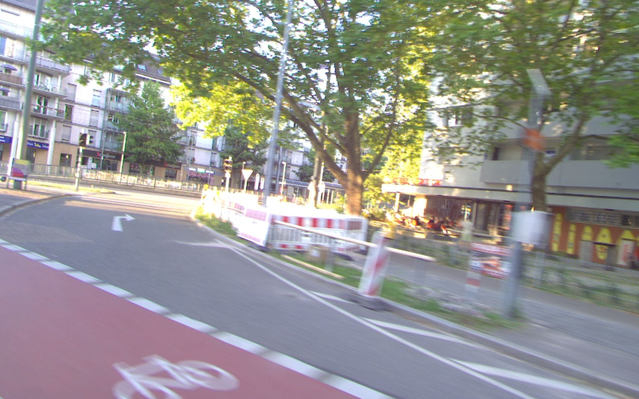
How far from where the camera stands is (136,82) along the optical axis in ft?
58.0

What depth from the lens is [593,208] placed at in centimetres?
2137

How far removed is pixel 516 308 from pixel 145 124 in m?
55.3

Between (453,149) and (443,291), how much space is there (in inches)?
930

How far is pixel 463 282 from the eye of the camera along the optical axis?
32.8 ft

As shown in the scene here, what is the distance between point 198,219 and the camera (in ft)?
55.4

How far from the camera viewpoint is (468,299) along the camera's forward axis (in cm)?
747

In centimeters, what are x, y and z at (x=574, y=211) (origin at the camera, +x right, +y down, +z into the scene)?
(1486, 69, 2411)

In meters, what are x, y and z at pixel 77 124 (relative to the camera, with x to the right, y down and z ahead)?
(-33.37, -9.97, 54.49)

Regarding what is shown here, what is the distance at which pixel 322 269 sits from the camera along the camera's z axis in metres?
8.80

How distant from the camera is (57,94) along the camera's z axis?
49434 mm

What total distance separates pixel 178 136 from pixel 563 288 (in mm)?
61327

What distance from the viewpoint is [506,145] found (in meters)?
27.6

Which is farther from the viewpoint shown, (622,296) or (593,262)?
(593,262)

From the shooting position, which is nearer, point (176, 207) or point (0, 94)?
point (176, 207)

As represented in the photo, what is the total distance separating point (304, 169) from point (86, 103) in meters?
35.3

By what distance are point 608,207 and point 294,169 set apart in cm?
5984

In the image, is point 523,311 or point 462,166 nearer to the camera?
point 523,311

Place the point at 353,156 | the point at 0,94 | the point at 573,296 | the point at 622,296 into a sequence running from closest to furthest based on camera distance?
the point at 573,296, the point at 622,296, the point at 353,156, the point at 0,94

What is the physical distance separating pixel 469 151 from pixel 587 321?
17.4 meters

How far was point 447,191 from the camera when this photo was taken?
27402 millimetres

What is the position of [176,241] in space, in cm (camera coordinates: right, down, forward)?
(-372, 106, 1038)

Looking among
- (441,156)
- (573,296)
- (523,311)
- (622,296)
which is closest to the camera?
(523,311)
